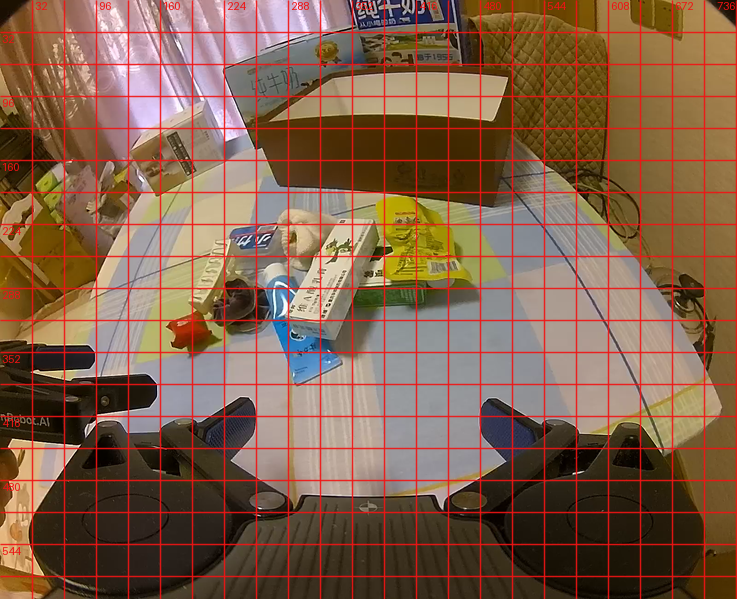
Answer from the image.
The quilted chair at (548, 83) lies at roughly 63 cm from the camera.
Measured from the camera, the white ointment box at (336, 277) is 29 cm away.
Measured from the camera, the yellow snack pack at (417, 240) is 31 cm away.
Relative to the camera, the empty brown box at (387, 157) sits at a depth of 40 cm.
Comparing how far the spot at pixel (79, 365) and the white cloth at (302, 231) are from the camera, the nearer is the spot at pixel (79, 365).
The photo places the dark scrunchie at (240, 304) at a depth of 34 cm.
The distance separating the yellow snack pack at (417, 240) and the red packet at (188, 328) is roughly 26 cm.
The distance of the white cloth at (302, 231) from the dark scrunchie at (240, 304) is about 10 cm.
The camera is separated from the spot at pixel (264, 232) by 40 cm.
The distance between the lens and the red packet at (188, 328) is 34 cm.
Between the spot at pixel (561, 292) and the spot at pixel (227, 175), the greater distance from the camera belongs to the spot at pixel (227, 175).
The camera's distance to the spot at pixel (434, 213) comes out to 36 cm.
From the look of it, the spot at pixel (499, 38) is 55 cm from the camera.
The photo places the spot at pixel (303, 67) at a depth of 53 cm.
